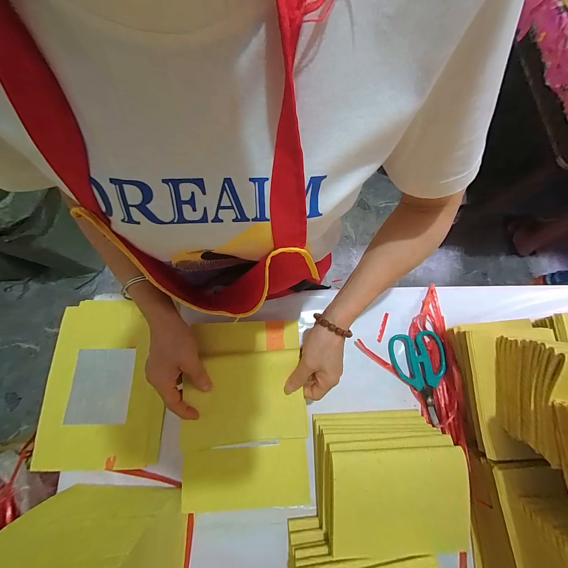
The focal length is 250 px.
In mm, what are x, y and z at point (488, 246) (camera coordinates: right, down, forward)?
(1252, -231, 1510)

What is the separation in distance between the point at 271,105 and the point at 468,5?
0.360ft

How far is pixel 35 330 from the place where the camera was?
129.2 centimetres

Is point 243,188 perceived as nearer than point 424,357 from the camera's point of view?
Yes

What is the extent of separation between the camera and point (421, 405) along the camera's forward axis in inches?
14.90

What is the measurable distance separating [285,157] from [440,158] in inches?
5.36

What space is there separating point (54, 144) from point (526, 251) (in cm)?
200.1

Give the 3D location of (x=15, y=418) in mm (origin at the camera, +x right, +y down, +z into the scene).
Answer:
(-1268, 634, 1165)

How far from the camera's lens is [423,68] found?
0.143 metres

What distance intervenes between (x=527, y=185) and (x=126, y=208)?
1.981m

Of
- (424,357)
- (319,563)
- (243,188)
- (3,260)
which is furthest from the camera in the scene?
(3,260)

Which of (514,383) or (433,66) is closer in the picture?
(433,66)

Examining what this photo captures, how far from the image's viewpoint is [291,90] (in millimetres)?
122

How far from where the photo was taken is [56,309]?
130.2cm

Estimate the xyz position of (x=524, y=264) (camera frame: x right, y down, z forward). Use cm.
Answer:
(141.5, -11.5, 145.2)

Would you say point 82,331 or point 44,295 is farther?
point 44,295

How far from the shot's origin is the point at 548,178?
1.350 metres

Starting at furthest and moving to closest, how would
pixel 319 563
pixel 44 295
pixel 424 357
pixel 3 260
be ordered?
pixel 44 295 → pixel 3 260 → pixel 424 357 → pixel 319 563

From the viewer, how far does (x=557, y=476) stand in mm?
251

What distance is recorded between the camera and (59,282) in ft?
4.350

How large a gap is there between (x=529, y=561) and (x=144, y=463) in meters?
0.488

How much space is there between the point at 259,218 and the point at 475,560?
52.3 centimetres

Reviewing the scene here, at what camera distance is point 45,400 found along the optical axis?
0.360 metres
